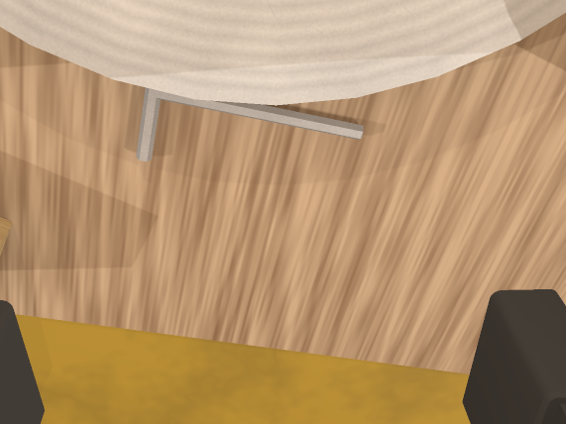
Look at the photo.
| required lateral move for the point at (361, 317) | right |
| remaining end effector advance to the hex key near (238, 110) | 10 cm |
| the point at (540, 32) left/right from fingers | right by 8 cm |
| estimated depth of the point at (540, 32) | 17 cm |
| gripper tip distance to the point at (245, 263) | 13 cm |
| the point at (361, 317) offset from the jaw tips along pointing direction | 11 cm |
